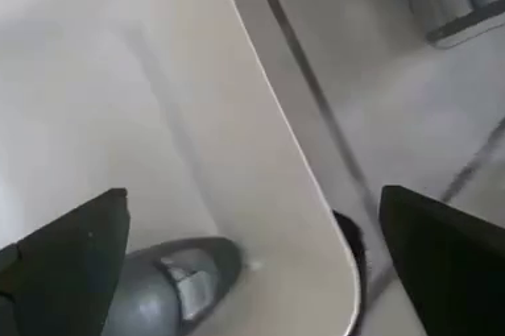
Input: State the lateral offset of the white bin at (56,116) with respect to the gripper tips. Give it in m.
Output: Left 0.093 m
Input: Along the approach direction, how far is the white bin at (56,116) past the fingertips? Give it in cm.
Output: ~10.6 cm
